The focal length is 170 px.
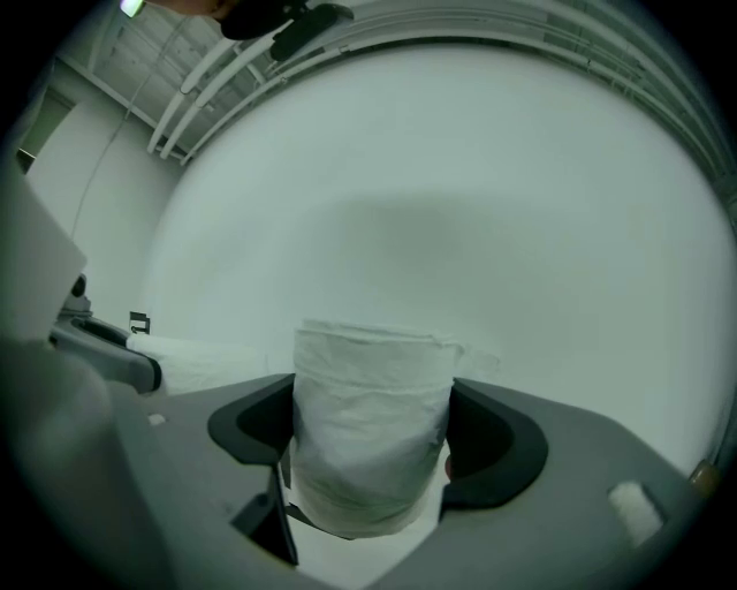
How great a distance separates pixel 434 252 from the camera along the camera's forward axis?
0.170 metres

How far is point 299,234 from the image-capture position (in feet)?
0.742

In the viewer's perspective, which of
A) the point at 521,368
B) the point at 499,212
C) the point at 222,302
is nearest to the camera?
the point at 521,368

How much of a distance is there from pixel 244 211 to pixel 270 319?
0.821ft

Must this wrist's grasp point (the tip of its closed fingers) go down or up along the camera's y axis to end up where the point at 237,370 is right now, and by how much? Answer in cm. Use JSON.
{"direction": "down", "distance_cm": 6.7}

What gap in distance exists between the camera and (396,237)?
185 millimetres

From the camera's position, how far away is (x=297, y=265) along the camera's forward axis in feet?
0.710

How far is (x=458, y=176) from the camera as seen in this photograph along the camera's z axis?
0.579 feet

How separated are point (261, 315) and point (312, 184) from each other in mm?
212

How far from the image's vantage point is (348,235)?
0.665ft

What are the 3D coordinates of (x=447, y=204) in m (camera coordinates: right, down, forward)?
(0.087, -0.099, 0.175)

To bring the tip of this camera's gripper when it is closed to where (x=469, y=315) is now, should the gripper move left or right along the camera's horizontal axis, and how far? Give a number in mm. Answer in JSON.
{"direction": "right", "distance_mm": 101}

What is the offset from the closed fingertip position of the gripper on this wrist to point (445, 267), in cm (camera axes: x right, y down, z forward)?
(8.2, -7.7, 5.9)

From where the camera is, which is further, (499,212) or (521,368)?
(499,212)

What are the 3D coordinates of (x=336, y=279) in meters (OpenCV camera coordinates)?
(-0.038, -0.014, 0.196)

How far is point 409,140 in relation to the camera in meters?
0.209

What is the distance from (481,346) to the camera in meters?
0.144

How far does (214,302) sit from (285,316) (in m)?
0.195

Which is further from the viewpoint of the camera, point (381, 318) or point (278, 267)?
point (278, 267)

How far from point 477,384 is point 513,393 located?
0.017 meters

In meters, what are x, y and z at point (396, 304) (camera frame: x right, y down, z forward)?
(0.027, 0.013, 0.172)

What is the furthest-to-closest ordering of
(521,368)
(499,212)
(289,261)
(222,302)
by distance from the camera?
(222,302), (289,261), (499,212), (521,368)

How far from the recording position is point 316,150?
26.8 cm

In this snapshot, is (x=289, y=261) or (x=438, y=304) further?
(x=289, y=261)

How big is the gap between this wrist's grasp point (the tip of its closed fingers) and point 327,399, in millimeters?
49

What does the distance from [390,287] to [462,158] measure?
198mm

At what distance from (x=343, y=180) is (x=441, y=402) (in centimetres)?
27.2
